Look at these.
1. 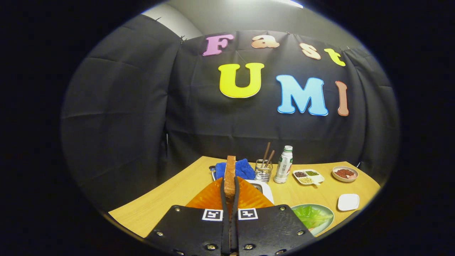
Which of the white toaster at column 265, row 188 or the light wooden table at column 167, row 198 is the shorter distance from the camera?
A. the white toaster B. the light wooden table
A
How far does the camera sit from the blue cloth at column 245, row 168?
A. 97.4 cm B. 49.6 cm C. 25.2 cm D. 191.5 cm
B
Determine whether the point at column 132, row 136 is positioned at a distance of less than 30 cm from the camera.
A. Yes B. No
B
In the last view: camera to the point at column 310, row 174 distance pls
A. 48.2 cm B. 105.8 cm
A
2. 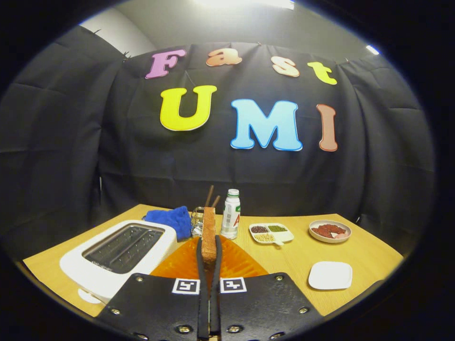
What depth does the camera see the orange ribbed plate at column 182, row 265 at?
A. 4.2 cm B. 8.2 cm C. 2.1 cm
B
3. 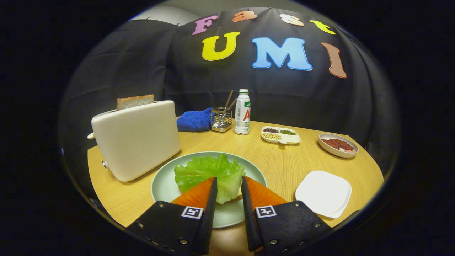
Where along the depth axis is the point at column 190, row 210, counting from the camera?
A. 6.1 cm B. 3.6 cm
A
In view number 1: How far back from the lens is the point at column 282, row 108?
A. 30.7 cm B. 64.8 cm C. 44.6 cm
B
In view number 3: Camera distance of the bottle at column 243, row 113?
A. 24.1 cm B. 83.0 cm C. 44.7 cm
C
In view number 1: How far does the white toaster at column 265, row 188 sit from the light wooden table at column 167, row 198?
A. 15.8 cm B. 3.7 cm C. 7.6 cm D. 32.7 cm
D
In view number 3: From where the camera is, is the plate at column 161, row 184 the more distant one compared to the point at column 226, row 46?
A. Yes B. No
B
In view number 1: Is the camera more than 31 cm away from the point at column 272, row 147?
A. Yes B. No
A
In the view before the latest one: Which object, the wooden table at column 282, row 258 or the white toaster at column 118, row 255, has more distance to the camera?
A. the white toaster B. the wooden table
B
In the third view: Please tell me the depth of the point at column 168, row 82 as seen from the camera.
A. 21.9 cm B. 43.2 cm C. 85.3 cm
C
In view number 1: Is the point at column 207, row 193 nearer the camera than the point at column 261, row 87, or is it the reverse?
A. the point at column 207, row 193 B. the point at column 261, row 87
A
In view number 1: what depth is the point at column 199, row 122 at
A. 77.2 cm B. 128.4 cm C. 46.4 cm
A
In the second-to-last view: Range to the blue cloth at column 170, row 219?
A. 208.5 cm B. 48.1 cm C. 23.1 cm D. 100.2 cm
B
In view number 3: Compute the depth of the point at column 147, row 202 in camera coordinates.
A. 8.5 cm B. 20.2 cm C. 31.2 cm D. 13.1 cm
D
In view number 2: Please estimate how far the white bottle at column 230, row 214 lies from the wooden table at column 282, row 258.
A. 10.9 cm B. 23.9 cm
B
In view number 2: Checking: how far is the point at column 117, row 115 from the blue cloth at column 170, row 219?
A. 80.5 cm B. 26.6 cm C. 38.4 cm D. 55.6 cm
A
